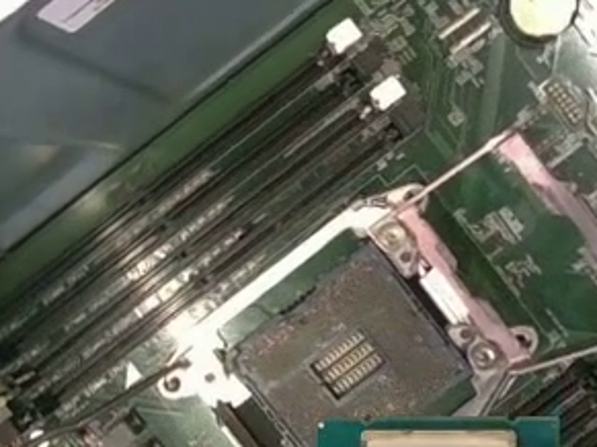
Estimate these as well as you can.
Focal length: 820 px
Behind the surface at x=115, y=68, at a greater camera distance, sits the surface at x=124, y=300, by 3 inches.
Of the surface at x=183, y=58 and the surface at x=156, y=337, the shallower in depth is the surface at x=183, y=58.
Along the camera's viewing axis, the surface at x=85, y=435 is 10 inches out.
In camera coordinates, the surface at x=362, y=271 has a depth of 10 inches.
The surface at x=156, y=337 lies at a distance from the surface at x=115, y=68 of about 4 inches.
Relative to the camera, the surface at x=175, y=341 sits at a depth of 10 inches.
